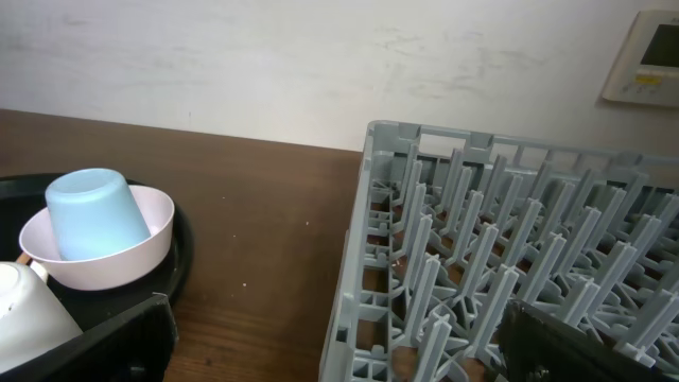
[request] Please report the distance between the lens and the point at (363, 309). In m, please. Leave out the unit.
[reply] 0.289
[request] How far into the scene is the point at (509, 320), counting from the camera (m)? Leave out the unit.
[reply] 0.091
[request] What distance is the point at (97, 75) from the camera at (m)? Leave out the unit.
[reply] 0.614
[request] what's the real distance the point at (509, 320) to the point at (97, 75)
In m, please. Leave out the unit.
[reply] 0.747
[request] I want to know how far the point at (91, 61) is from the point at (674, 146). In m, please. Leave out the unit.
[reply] 0.982
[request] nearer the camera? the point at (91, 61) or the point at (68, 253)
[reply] point at (68, 253)
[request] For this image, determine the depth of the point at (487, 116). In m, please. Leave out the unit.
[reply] 0.562
